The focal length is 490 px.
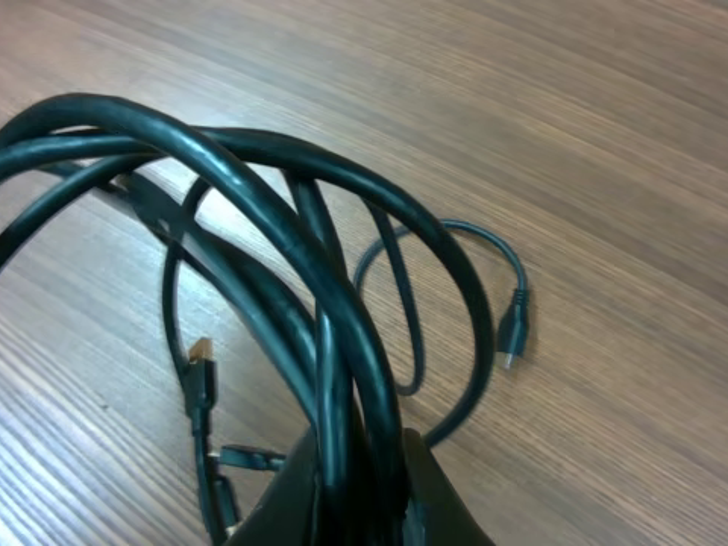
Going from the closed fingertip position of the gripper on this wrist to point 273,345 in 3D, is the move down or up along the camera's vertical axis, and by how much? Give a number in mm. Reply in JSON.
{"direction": "up", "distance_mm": 23}

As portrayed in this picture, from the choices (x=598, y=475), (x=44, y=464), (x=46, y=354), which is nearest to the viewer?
(x=598, y=475)

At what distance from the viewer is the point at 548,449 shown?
29.7 cm

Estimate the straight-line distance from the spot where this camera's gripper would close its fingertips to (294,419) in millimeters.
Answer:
232

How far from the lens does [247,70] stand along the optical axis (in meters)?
0.406

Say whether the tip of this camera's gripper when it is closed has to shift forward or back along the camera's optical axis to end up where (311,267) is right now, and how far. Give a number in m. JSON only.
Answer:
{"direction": "back", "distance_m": 0.026}

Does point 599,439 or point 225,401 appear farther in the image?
point 225,401

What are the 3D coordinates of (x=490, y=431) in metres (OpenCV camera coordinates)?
(0.078, 0.098, 0.303)

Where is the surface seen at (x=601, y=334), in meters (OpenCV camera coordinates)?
(0.153, 0.040, 0.316)

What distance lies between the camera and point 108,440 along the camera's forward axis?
32.1 centimetres

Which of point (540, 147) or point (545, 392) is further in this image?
point (540, 147)

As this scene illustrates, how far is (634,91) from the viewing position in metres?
0.369

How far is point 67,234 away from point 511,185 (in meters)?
0.333

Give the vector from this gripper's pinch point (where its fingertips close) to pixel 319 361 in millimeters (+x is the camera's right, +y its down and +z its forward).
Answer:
(-7, -21, -22)

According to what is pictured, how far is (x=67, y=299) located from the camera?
355 mm

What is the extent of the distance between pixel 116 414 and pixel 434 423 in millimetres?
209

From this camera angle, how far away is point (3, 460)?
0.323 metres

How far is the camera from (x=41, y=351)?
344 mm

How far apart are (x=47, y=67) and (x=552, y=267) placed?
1.478ft

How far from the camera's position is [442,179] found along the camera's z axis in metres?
0.360

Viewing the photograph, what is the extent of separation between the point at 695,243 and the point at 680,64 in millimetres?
149

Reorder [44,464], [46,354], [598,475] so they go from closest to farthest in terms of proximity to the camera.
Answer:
[598,475] < [44,464] < [46,354]

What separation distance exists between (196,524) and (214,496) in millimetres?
19

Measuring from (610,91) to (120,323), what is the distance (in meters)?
0.400

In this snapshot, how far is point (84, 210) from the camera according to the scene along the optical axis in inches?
14.84

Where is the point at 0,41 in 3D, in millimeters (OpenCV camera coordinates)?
(-328, -209, 441)
